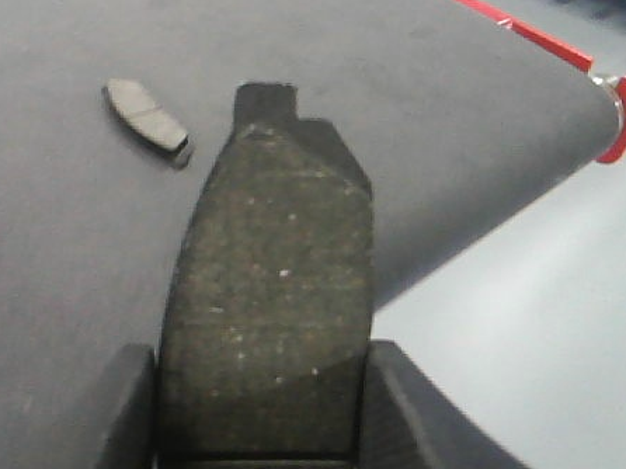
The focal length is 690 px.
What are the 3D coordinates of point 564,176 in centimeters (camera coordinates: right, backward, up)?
(22.7, -64.8, 5.3)

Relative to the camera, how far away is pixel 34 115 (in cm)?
51.8

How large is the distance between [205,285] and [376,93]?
0.546m

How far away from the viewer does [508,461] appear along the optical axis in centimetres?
8.6

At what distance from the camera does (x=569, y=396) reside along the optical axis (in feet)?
5.001

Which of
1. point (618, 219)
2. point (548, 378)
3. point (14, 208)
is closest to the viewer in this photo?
point (14, 208)

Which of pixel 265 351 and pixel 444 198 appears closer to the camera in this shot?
pixel 265 351

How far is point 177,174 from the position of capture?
1.634ft

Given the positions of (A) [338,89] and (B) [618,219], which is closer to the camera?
(A) [338,89]

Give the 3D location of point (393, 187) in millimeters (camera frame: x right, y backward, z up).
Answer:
(61, -533, 36)

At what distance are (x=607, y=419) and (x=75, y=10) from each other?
1325mm

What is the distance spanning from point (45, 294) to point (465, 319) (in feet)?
4.459

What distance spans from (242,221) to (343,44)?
2.018ft

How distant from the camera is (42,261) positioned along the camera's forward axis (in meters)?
0.415

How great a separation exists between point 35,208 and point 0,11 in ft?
0.941

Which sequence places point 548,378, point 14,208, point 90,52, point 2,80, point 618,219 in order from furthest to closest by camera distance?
1. point 618,219
2. point 548,378
3. point 90,52
4. point 2,80
5. point 14,208

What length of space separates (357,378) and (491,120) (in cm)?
56.0

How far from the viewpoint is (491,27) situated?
0.775 meters

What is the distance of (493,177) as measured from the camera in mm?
589

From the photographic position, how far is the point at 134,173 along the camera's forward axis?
489mm

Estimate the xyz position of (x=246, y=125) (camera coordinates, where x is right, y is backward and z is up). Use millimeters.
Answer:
(-11, -113, 18)

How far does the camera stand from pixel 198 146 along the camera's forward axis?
0.527 meters

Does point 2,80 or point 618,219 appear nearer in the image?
point 2,80
